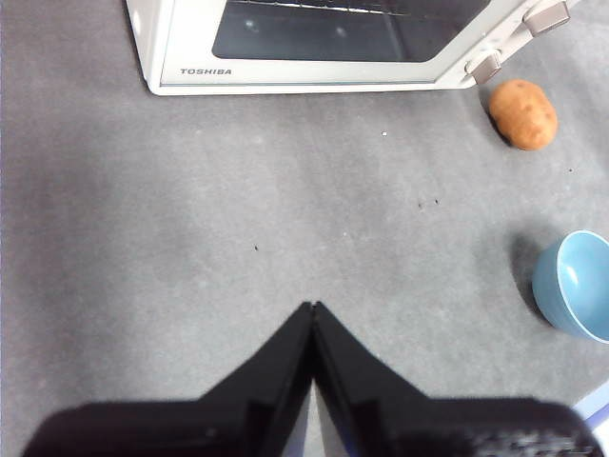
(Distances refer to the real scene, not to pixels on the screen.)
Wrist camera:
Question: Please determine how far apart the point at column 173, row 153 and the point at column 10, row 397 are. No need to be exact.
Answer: Roughly 211 mm.

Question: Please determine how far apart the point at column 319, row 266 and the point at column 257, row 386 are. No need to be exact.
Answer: Roughly 313 mm.

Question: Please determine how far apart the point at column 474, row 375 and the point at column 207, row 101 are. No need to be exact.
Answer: Roughly 368 mm.

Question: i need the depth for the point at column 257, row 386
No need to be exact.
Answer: Depth: 83 mm.

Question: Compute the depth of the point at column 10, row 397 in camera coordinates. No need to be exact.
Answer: It's about 279 mm away.

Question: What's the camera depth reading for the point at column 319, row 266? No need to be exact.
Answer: Roughly 395 mm.

